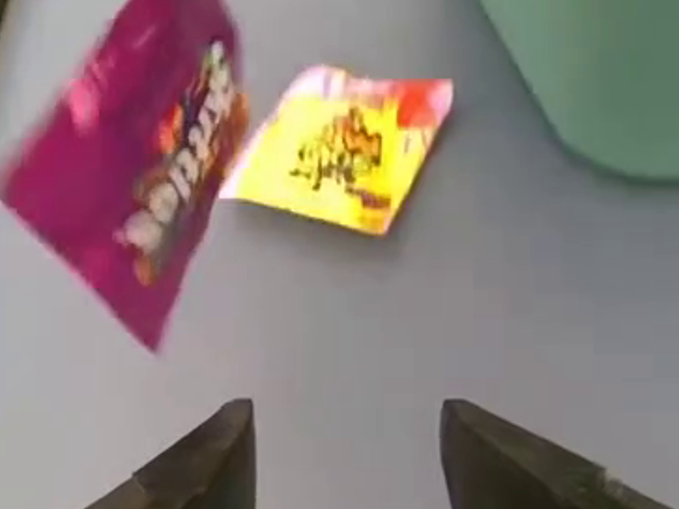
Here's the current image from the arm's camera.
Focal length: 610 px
**Question:** What would you say the width of the yellow candy packet near (341, 146) is?
**Answer:** 7.5cm, roughly.

**Question:** What distance separates the magenta-purple candy packet near (135, 159) from the yellow candy packet near (341, 146)?
**Answer:** It comes to 13.4cm.

